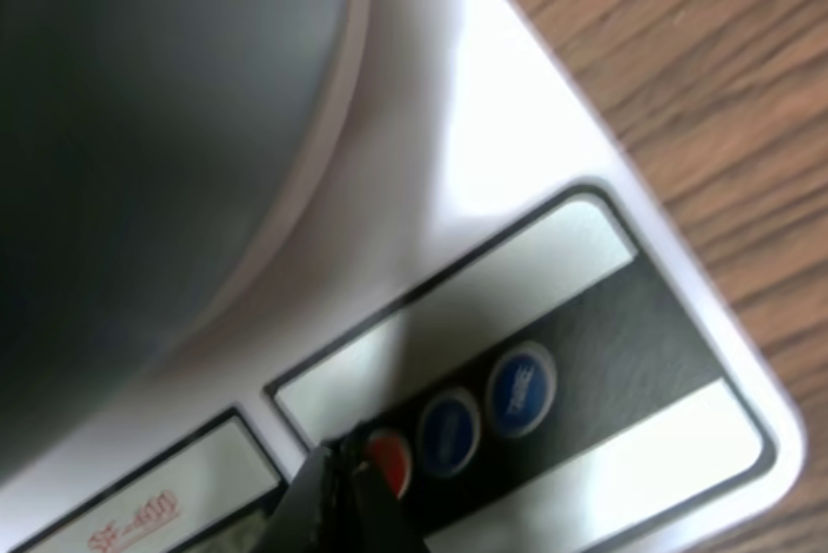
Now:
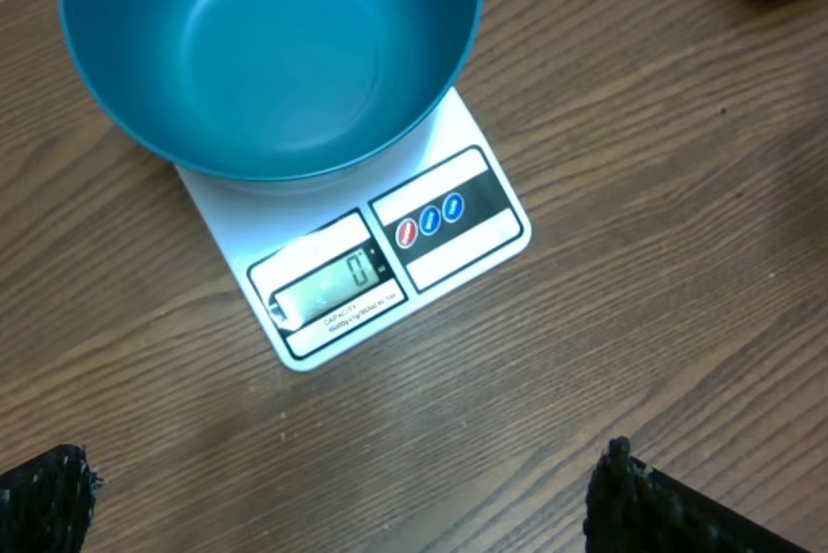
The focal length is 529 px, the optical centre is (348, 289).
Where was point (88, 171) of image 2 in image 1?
out of view
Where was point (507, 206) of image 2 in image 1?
[711, 375]
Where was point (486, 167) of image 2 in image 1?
[628, 252]
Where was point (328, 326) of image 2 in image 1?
out of view
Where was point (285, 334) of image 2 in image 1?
out of view
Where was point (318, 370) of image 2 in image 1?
out of view
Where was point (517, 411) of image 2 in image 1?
out of view
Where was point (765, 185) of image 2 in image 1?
out of view
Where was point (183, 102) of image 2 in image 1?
out of view
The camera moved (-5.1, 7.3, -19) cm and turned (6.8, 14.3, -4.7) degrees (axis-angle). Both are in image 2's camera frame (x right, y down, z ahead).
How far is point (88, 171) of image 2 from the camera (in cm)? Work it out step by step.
Match in image 1: out of view, so can't triangulate
Estimated depth ~ 30.0 cm
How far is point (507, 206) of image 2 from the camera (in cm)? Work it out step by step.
Match in image 1: (711, 375)
Lens distortion: small
With the camera's turn undone = (711, 375) rotated by (-6.8, -14.3, 4.7) degrees = (540, 448)
Shift in y = 448 - 206 = 242 px
Pixels from centre = 448 - 289 = 159 px
Depth = (focal length * move down - pixels from centre * move ahead) / shift = (529 * 7.3 - 159 * (-19)) / 242 = (3861.7 - (-3021)) / 242 = 6882.7 / 242 = 28.4 cm
